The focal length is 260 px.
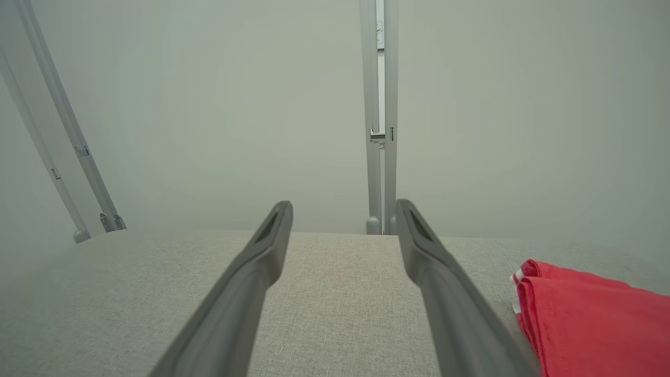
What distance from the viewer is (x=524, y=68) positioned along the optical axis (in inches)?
21.67

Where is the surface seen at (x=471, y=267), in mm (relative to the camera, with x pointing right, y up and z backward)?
(190, -113, -359)

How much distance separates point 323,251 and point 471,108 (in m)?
0.482

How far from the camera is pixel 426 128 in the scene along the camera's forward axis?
0.648 m

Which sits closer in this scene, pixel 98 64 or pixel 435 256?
pixel 435 256

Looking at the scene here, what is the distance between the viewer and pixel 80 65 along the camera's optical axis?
2.461 ft

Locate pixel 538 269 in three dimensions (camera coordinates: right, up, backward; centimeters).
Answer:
(19.8, -8.1, -24.7)

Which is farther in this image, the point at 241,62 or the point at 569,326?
the point at 241,62

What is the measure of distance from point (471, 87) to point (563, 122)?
0.215m

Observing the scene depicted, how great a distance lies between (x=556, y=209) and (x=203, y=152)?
0.982 metres

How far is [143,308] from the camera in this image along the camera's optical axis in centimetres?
33.0

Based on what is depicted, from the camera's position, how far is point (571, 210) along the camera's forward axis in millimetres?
620

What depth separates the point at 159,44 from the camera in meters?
0.681

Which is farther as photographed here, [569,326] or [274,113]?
[274,113]

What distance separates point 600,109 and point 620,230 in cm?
30.9

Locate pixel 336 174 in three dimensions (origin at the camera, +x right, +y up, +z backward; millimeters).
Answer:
(4, 34, -744)

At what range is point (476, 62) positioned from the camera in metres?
0.570

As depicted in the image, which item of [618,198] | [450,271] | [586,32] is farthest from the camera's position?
[618,198]

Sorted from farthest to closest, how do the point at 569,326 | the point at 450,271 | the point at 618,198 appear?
the point at 618,198
the point at 569,326
the point at 450,271

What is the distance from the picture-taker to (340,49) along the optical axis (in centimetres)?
61.5

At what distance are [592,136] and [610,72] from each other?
0.134 meters

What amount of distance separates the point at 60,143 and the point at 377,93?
1.033m

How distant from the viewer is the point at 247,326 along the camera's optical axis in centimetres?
6.6
